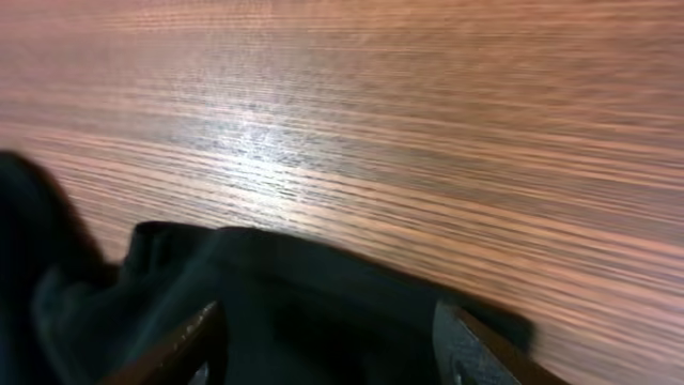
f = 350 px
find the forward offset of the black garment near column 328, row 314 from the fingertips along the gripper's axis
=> roughly 17mm
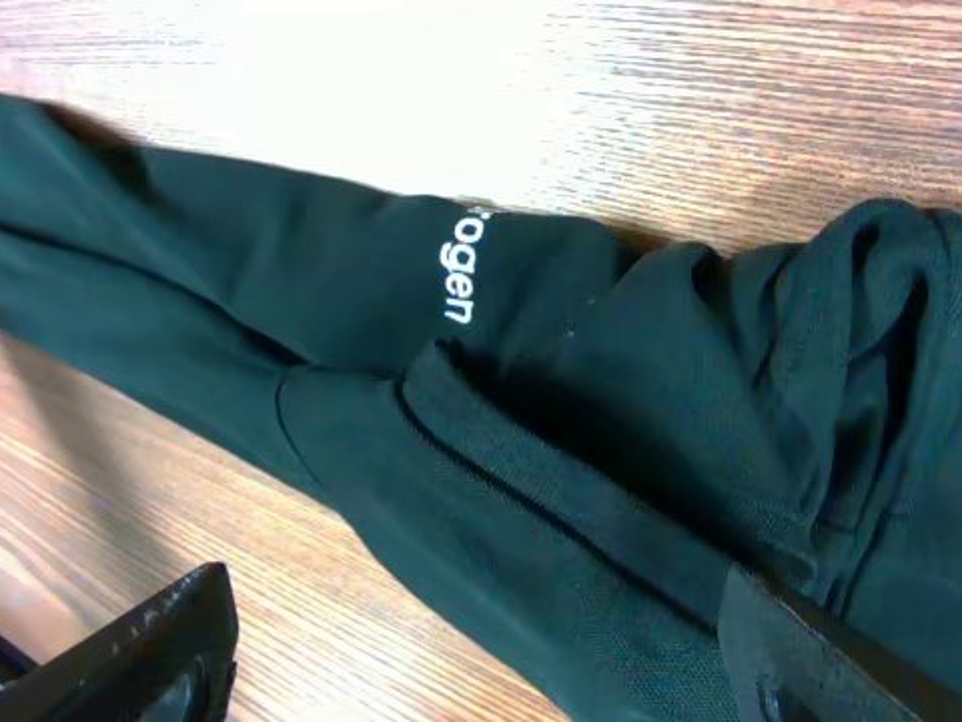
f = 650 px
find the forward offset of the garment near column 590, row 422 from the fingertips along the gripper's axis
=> roughly 74mm
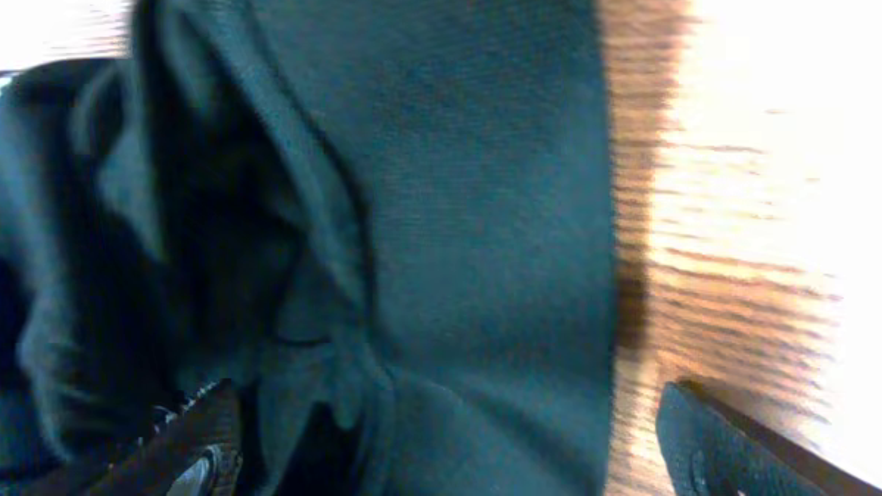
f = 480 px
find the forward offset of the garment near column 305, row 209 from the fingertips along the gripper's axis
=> roughly 29mm
